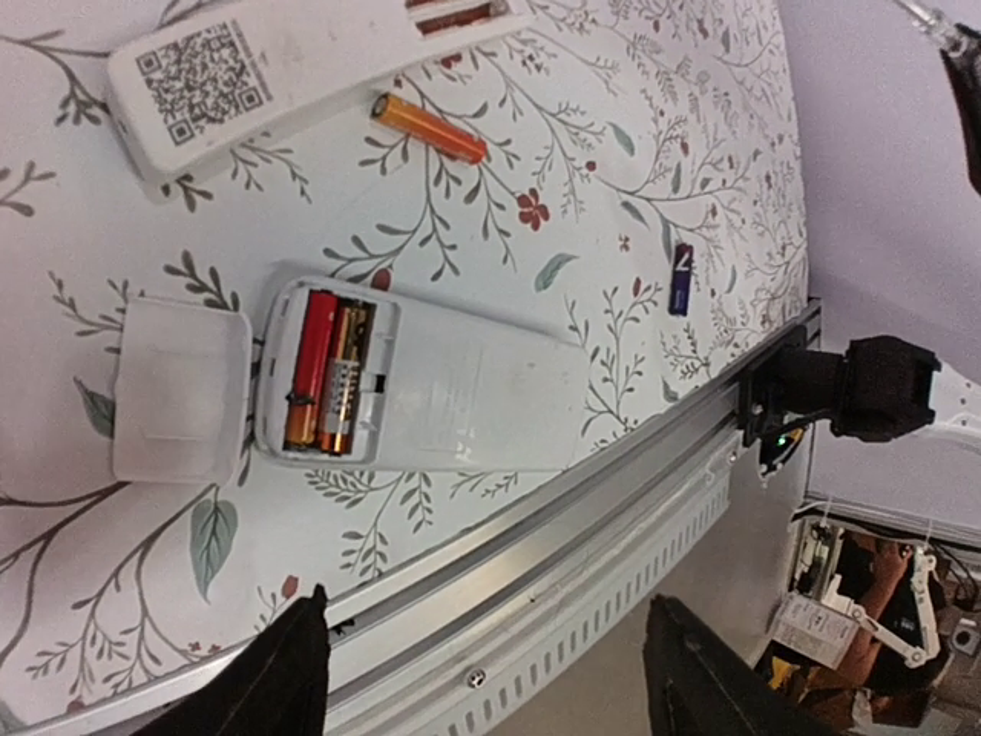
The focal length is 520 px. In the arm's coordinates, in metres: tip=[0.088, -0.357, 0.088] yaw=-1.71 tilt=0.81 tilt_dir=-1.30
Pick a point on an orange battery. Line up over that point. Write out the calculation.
Orange battery: at (396, 114)
Spot straight below the gripper: (302, 497)
Gap right in the image ≈ 0.032 m
Gap up in the image ≈ 0.120 m
Image right, in the arm's axes = (cos(yaw), sin(yaw)) = (cos(-1.71), sin(-1.71)) = (-0.139, -0.990)
Image up, in the arm's axes = (-sin(yaw), cos(yaw)) = (0.990, -0.139)
Move = gap right × image right + gap up × image up = 0.032 × (-0.139, -0.990) + 0.120 × (0.990, -0.139) = (0.114, -0.048) m
Target = tip + move = (0.088, -0.357) + (0.114, -0.048) = (0.202, -0.405) m
Length of the move = √(0.114² + (-0.048)²) = 0.124 m
Lined up before moving (within 0.02 m)? 0.124 ≥ 0.02, so no
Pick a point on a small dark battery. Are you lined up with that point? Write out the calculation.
Small dark battery: at (682, 252)
Spot straight below the gripper: (302, 497)
Gap right in the image ≈ 0.229 m
Gap up in the image ≈ 0.085 m
Image right, in the arm's axes = (cos(yaw), sin(yaw)) = (cos(-1.71), sin(-1.71)) = (-0.139, -0.990)
Image up, in the arm's axes = (-sin(yaw), cos(yaw)) = (0.990, -0.139)
Move = gap right × image right + gap up × image up = 0.229 × (-0.139, -0.990) + 0.085 × (0.990, -0.139) = (0.052, -0.239) m
Target = tip + move = (0.088, -0.357) + (0.052, -0.239) = (0.140, -0.596) m
Length of the move = √(0.052² + (-0.239)²) = 0.245 m
Lined up (within 0.02 m)? 0.245 ≥ 0.02, so no
